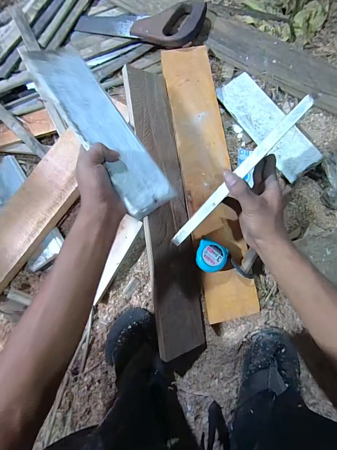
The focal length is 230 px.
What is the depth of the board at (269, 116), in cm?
50.1
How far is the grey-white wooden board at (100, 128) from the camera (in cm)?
32.5
